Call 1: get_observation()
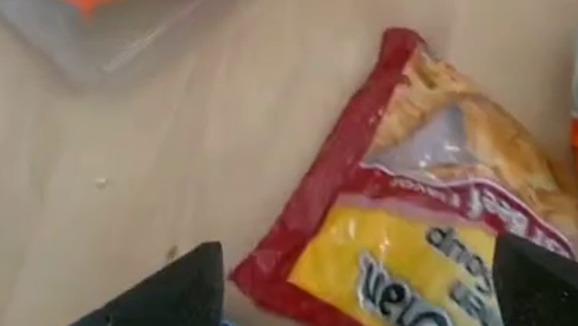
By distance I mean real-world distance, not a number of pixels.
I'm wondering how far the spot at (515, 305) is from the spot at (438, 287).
6.1 cm

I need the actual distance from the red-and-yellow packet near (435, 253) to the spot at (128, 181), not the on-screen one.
11.4 cm

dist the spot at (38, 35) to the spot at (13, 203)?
6.7 cm

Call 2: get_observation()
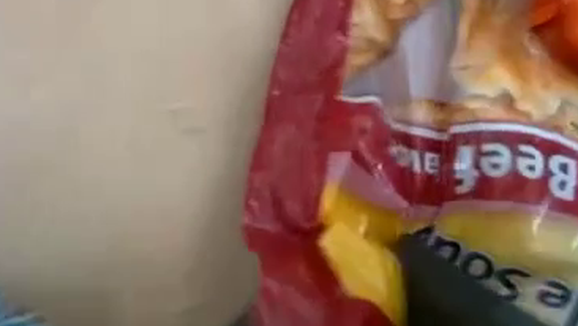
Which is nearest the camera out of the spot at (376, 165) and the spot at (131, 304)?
the spot at (376, 165)

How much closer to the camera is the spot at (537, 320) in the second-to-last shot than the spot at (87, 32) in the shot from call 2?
4.1 cm

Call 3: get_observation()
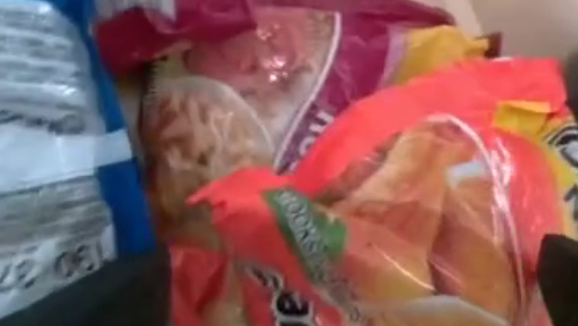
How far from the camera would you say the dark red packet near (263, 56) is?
13.8 cm

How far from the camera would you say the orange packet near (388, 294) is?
10.3 cm

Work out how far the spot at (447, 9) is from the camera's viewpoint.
19.9 cm

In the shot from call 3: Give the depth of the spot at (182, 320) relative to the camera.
11.4 cm

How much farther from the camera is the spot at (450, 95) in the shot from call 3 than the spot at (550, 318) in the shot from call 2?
3.1 cm

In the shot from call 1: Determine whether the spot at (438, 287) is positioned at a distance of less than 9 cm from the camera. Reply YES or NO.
NO

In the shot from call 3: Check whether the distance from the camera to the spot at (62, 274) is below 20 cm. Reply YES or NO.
YES

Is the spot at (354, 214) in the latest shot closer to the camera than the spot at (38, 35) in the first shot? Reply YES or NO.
YES

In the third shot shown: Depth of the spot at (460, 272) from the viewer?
10.5 cm

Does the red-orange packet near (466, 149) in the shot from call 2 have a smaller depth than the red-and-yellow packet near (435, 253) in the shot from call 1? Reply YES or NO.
YES

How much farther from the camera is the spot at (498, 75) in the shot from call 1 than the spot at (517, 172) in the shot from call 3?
11.0 cm

